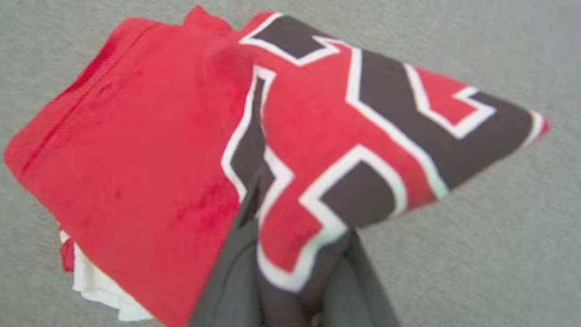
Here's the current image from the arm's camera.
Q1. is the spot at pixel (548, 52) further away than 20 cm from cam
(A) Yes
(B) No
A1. A

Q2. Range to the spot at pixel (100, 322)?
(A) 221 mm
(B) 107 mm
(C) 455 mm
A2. A

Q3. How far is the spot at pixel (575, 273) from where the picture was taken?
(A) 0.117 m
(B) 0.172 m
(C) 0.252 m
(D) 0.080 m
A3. C

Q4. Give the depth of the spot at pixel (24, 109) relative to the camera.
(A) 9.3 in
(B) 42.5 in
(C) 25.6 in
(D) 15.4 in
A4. A

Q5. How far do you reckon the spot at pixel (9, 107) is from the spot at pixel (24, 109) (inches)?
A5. 0.4 in.

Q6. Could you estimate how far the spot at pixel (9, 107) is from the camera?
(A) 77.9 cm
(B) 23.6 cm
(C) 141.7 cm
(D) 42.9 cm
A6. B

